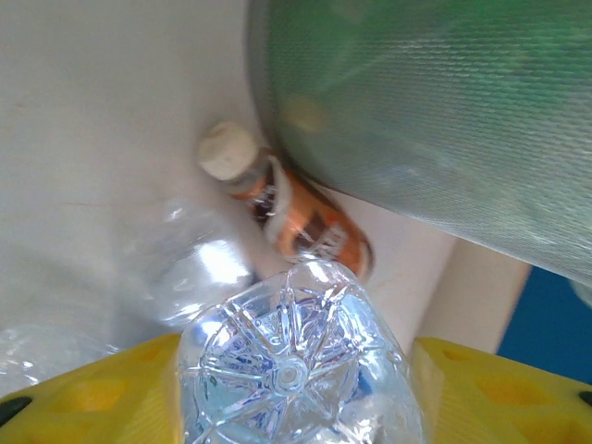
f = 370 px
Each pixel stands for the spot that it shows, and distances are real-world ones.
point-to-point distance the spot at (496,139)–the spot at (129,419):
14.7 centimetres
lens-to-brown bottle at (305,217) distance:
23.3 centimetres
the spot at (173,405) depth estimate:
7.9 centimetres
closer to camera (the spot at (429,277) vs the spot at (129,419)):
the spot at (129,419)
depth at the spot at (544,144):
12.9 centimetres
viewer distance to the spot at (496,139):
14.0 centimetres
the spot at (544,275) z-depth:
65.8 centimetres
